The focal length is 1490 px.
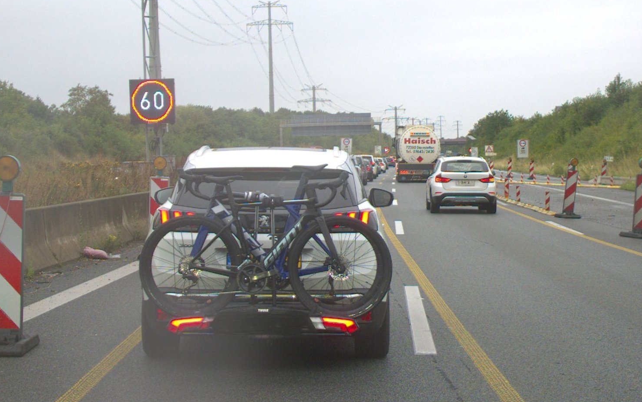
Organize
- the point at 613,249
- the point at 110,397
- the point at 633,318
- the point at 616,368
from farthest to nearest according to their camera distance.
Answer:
the point at 613,249 > the point at 633,318 > the point at 616,368 > the point at 110,397

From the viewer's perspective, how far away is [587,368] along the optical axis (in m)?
10.7

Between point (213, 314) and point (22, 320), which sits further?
point (22, 320)

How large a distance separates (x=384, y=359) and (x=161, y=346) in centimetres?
169

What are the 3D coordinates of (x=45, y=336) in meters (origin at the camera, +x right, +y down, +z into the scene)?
(-2.11, 1.03, 11.45)

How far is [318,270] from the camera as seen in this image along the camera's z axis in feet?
33.6

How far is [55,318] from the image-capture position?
45.1ft

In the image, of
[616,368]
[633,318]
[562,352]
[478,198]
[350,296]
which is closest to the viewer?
[350,296]

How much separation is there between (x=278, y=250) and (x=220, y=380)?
1.07 metres

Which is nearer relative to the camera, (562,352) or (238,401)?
(238,401)

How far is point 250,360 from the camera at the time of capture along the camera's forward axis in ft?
31.3

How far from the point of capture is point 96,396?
930 cm

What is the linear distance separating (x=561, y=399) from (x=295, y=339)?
67.4 inches

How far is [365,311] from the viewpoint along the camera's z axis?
9.71 metres

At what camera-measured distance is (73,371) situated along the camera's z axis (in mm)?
11287

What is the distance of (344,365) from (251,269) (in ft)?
3.93

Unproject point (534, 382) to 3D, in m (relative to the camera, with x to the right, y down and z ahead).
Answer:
(1.45, 1.23, 10.17)

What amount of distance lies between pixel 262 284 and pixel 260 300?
0.10m

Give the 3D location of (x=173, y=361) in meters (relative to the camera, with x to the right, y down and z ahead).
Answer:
(-0.95, 1.02, 9.57)

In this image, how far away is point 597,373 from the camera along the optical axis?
1053 centimetres

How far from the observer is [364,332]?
9.58 m

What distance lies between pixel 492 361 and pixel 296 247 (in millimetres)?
2353
